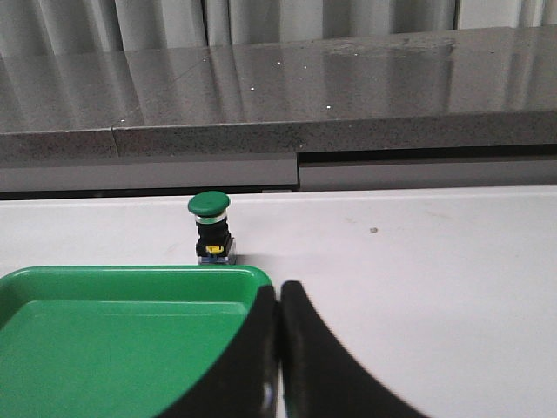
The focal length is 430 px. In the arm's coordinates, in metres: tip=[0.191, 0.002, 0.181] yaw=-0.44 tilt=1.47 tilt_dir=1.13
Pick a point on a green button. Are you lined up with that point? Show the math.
Green button: at (207, 204)
Where the gripper would land, going straight down: below the image
Error right in the image ≈ -0.071 m
Error up in the image ≈ 0.252 m
Image right, in the arm's axes = (cos(yaw), sin(yaw)) = (cos(-0.44), sin(-0.44)) = (0.905, -0.426)
Image up, in the arm's axes = (-sin(yaw), cos(yaw)) = (0.426, 0.905)
Move = error right × image right + error up × image up = -0.071 × (0.905, -0.426) + 0.252 × (0.426, 0.905) = (0.043, 0.258) m
Target = tip + move = (0.191, 0.002) + (0.043, 0.258) = (0.234, 0.260) m
Length of the move = √(0.043² + 0.258²) = 0.262 m
Lined up (within 0.02 m)? 0.262 ≥ 0.02, so no
